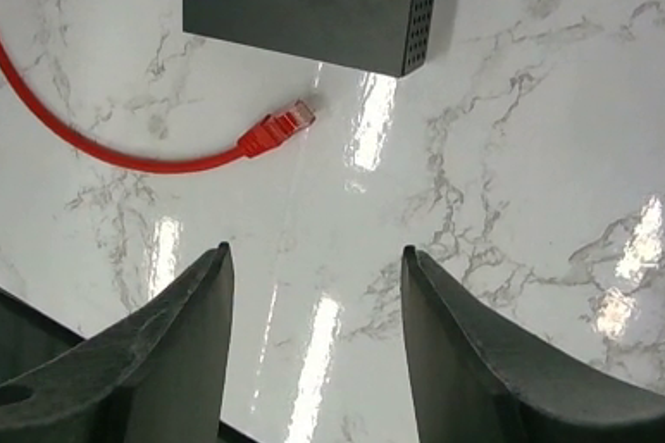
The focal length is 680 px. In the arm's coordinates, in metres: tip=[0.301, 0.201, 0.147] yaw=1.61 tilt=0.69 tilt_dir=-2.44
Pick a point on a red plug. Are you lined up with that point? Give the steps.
Red plug: at (281, 126)
Spot straight below the gripper: (473, 119)
Offset right in the image ≈ -0.080 m
Offset up in the image ≈ -0.009 m
Image right, in the arm's axes = (cos(yaw), sin(yaw)) = (cos(1.61), sin(1.61)) = (-0.039, 0.999)
Image up, in the arm's axes = (-sin(yaw), cos(yaw)) = (-0.999, -0.039)
Move = offset right × image right + offset up × image up = -0.080 × (-0.039, 0.999) + (-0.009) × (-0.999, -0.039) = (0.012, -0.080) m
Target = tip + move = (0.301, 0.201) + (0.012, -0.080) = (0.313, 0.121) m
Distance to move = √(0.012² + (-0.080)²) = 0.081 m
Lined up (within 0.02 m)? 0.081 ≥ 0.02, so no
